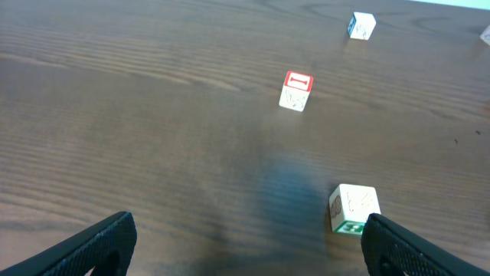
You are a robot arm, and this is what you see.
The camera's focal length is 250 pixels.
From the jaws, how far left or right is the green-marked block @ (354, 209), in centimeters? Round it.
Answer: Approximately 8 cm right.
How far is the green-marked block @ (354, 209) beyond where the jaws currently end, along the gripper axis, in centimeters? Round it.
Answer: Around 8 cm to go.
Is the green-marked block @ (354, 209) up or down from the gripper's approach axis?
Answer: Shift down.
